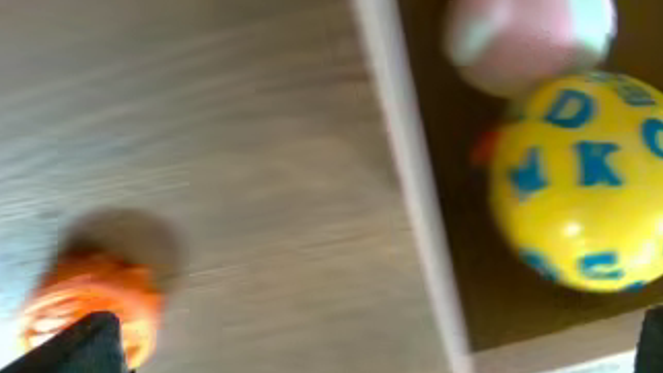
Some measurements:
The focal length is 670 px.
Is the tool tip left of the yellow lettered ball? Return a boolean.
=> True
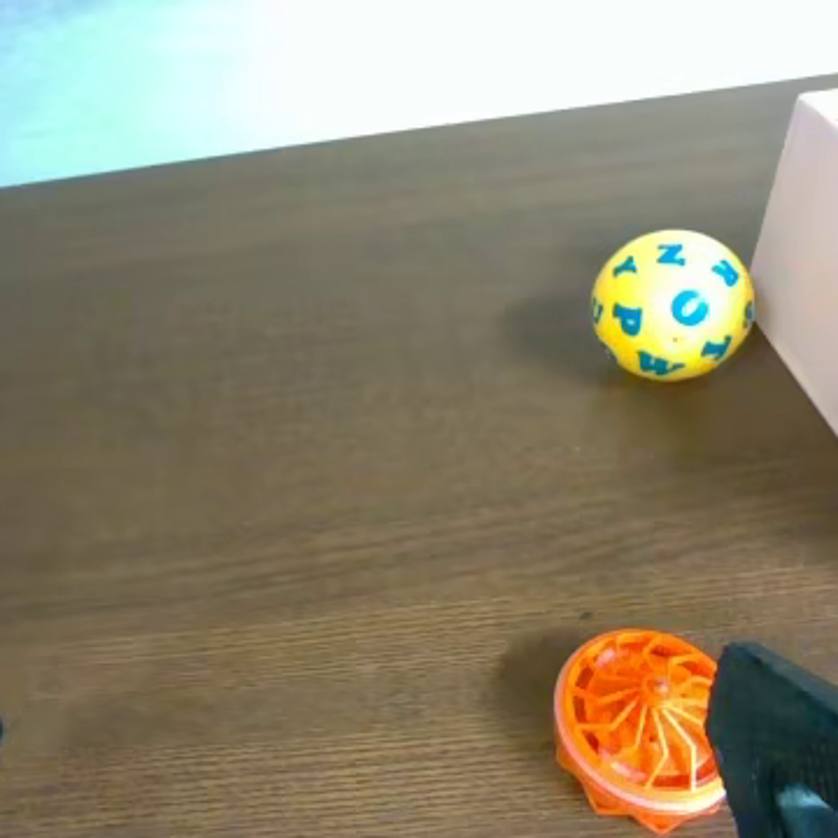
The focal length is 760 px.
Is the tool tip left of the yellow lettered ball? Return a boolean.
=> True
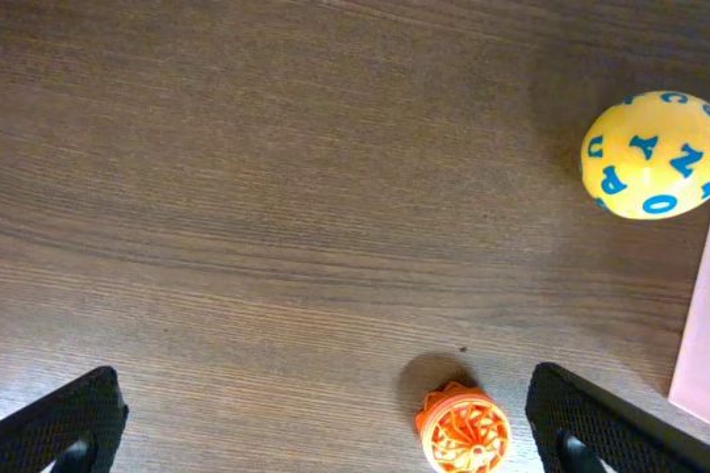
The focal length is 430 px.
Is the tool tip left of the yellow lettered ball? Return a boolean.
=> True
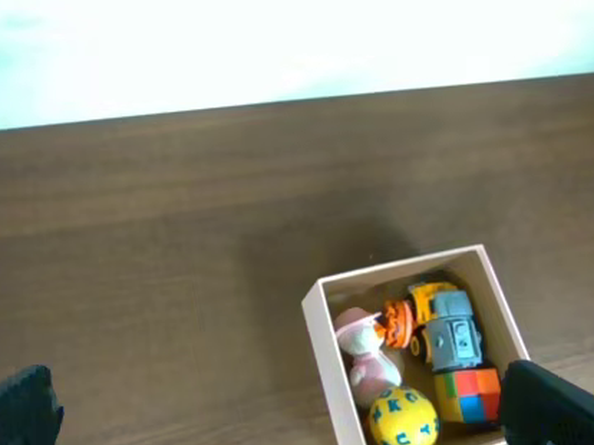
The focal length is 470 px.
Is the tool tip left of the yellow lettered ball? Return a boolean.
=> True
